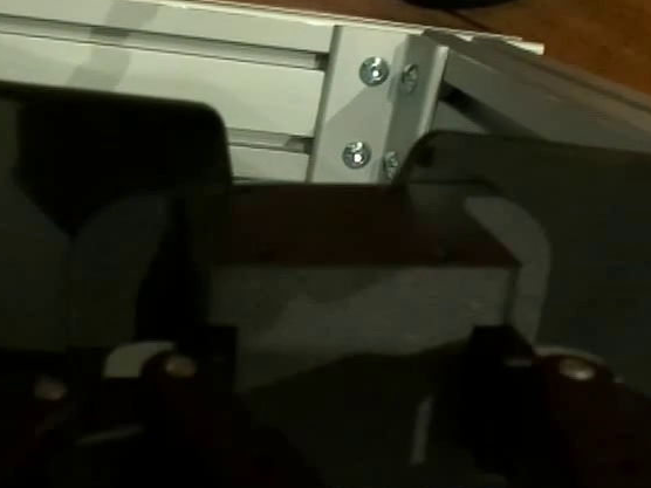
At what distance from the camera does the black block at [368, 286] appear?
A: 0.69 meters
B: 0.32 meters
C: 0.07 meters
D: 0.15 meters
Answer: D
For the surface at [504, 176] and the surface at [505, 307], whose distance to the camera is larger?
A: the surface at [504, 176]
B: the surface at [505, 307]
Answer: A
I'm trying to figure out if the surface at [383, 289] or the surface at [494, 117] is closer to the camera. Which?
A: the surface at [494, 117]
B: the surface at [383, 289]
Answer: B
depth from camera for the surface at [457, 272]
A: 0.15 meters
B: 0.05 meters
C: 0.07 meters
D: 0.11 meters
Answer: A
